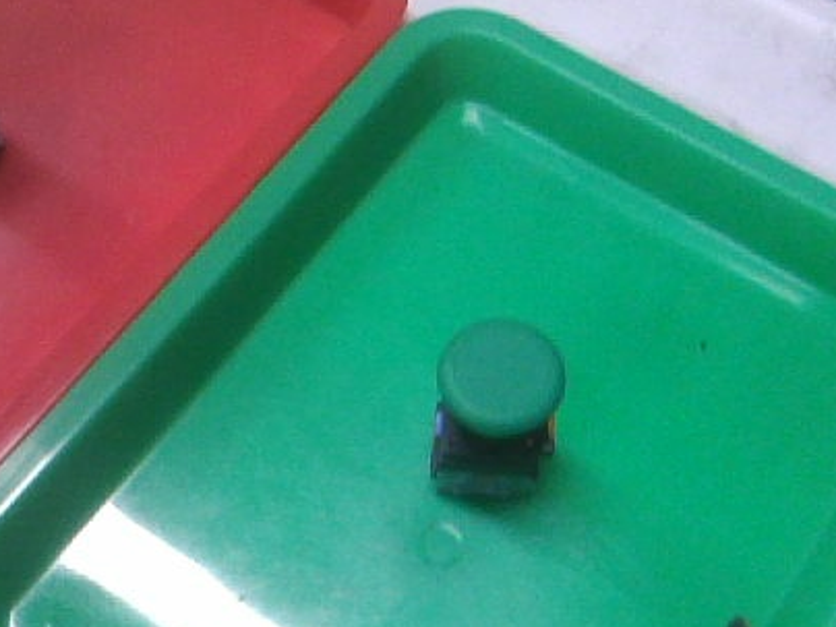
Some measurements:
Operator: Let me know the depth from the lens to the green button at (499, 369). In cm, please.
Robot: 29 cm
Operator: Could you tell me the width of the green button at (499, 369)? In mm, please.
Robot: 36 mm
